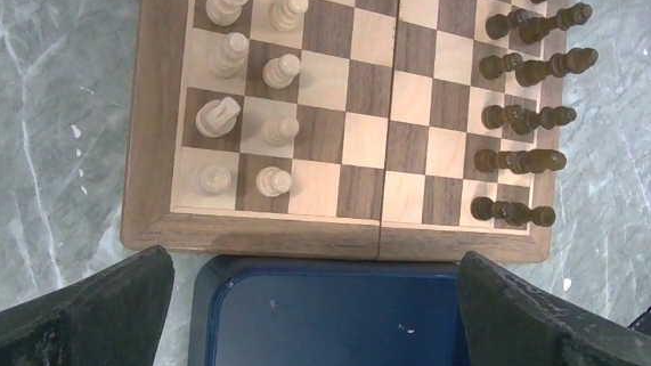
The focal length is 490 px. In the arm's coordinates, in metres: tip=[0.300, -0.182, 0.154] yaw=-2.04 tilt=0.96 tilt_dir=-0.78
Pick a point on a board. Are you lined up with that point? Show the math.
Board: at (363, 209)
Going straight down, the gripper lands at: (228, 231)
Gap right in the image ≈ 0.079 m
Gap up in the image ≈ 0.012 m
Image right, in the arm's axes = (cos(yaw), sin(yaw)) = (cos(-2.04), sin(-2.04)) = (-0.452, -0.892)
Image up, in the arm's axes = (-sin(yaw), cos(yaw)) = (0.892, -0.452)
Move = gap right * image right + gap up * image up = 0.079 * (-0.452, -0.892) + 0.012 * (0.892, -0.452) = (-0.025, -0.076) m
New position = tip + move = (0.300, -0.182) + (-0.025, -0.076) = (0.275, -0.258) m
Distance to move = sqrt((-0.025)^2 + (-0.076)^2) = 0.080 m
Lined up (within 0.02 m)? 0.080 >= 0.02, so no
